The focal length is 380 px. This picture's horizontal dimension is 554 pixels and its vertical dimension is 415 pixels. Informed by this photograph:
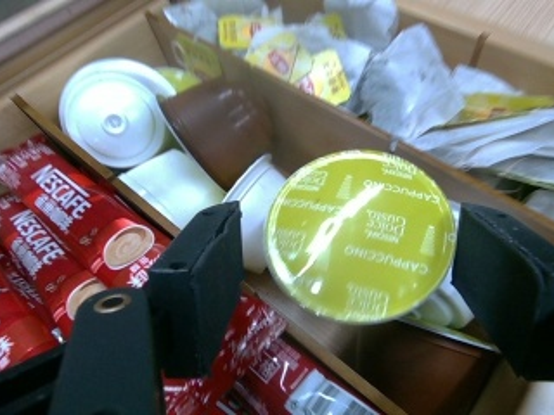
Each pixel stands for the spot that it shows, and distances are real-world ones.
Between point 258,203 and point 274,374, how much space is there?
0.07m

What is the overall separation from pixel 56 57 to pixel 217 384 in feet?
0.51

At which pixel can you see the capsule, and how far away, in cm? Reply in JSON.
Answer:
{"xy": [360, 236], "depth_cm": 10.1}

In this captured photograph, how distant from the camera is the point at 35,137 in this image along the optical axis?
0.17m

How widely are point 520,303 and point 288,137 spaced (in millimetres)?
116

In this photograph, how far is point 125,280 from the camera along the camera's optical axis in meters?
0.11

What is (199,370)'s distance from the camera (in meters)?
0.07

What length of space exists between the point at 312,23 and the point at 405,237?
0.13m

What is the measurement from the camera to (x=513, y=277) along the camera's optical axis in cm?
6.5

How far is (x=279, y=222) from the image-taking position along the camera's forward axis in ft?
0.36

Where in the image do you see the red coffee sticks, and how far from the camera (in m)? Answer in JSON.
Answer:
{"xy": [59, 230], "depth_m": 0.130}

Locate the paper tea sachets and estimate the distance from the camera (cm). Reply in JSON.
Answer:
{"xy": [501, 130], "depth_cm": 12.2}

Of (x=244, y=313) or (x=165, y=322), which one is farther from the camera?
(x=244, y=313)

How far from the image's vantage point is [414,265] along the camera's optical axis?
95 millimetres

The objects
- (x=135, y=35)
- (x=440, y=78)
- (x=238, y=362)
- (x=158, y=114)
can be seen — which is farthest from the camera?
(x=135, y=35)

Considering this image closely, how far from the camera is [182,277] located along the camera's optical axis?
0.205 ft

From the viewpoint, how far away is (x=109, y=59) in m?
0.17

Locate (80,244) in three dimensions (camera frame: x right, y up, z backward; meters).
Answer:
(-0.060, -0.012, -0.122)

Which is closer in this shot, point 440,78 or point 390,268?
point 390,268

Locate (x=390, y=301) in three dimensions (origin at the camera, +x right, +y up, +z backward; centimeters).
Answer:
(2.8, -2.4, -9.2)
